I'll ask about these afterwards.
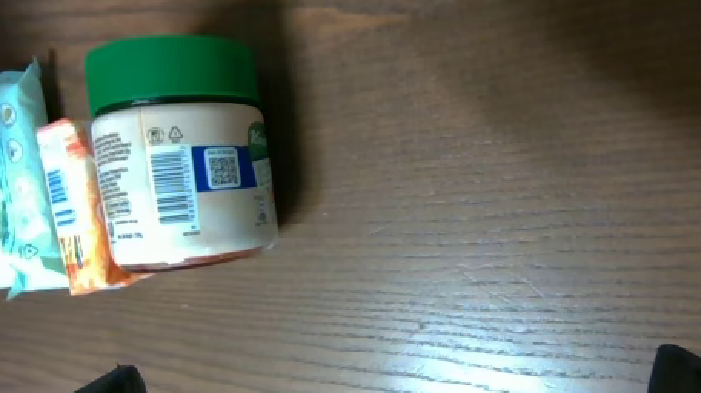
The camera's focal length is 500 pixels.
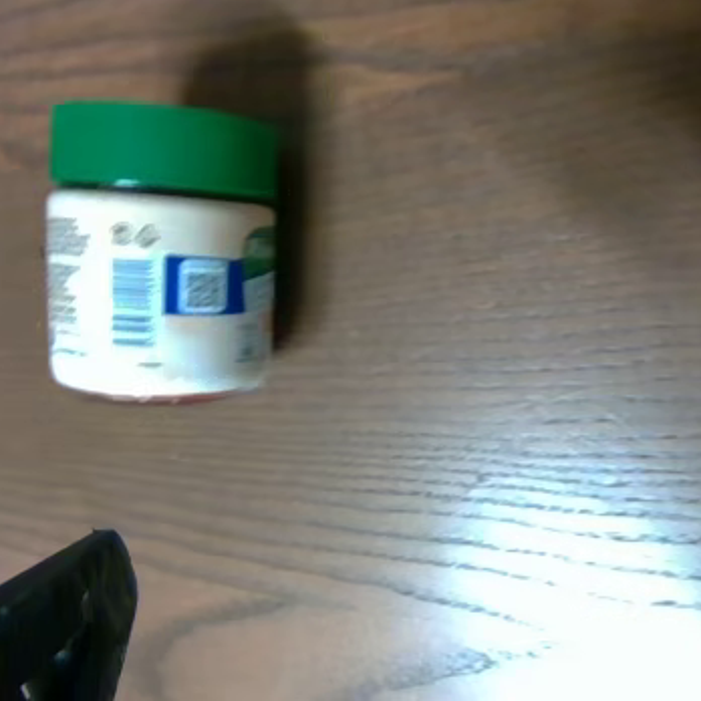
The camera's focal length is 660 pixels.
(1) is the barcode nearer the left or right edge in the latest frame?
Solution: left
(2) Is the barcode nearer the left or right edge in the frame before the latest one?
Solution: left
